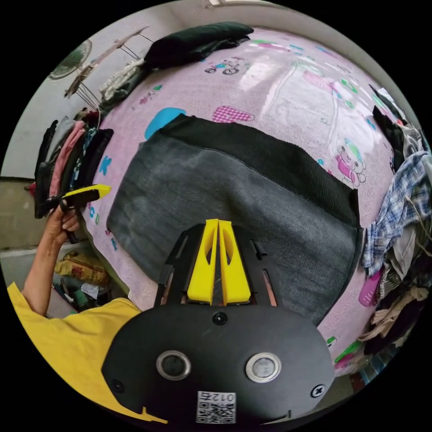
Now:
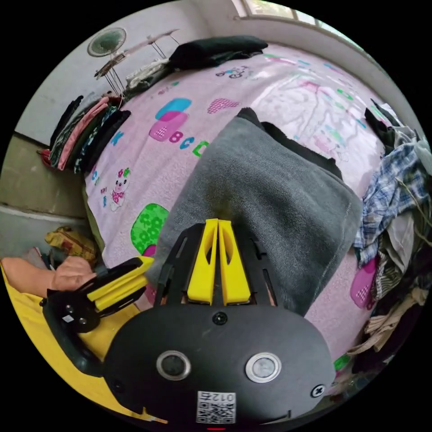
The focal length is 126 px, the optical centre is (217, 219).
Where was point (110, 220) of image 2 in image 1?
[128, 265]
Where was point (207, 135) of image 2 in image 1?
hidden
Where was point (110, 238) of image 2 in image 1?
[135, 284]
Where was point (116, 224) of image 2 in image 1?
[137, 271]
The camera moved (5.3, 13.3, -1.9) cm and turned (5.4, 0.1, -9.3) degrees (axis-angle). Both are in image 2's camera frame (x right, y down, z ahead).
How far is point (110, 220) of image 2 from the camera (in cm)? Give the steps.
In image 1: (128, 265)
Lens distortion: too large to triangulate
Estimated depth ~ 35.3 cm
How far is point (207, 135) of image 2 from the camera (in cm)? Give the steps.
In image 1: hidden, so can't triangulate
Estimated depth ~ 29.8 cm
